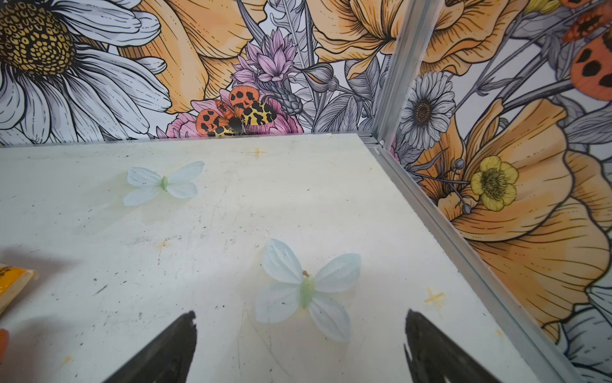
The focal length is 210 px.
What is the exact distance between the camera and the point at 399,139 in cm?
45.1

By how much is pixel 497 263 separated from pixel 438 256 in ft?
0.366

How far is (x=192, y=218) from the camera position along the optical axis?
0.259 meters

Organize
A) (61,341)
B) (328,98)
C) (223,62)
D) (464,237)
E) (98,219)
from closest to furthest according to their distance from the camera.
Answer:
1. (61,341)
2. (98,219)
3. (464,237)
4. (223,62)
5. (328,98)

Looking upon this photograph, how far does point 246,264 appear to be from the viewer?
223 millimetres

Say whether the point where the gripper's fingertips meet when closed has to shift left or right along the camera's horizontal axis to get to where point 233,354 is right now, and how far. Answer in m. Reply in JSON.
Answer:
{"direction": "left", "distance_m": 0.051}

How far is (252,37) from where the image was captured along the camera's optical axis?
341 millimetres

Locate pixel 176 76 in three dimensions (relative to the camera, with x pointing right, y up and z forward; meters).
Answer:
(-0.204, 0.195, 0.355)

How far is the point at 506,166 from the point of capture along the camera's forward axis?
26.3cm

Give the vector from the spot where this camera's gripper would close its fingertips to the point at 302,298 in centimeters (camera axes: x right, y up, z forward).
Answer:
(0.4, -3.4, 10.7)

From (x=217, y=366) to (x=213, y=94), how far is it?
15.01 inches

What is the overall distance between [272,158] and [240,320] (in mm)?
238

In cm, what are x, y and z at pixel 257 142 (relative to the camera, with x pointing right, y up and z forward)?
(-7.8, 10.2, 39.0)

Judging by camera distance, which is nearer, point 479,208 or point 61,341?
point 61,341

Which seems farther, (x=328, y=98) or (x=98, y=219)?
(x=328, y=98)

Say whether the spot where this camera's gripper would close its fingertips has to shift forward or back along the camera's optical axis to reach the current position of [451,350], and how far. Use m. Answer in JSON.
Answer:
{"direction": "back", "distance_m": 0.027}

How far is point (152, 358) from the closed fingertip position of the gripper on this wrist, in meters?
0.053

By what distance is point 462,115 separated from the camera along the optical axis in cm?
31.2

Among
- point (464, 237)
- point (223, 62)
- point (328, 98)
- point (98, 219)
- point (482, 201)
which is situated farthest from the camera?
point (328, 98)

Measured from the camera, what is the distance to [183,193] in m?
0.289

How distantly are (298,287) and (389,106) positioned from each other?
39.1 cm

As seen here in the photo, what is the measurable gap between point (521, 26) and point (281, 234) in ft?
1.128

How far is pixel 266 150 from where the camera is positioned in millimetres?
374

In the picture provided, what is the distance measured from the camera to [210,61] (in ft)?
1.150

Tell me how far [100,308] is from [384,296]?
25.5 cm

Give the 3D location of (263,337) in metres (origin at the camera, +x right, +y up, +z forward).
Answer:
(-0.030, -0.104, 0.178)

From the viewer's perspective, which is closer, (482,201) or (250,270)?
(250,270)
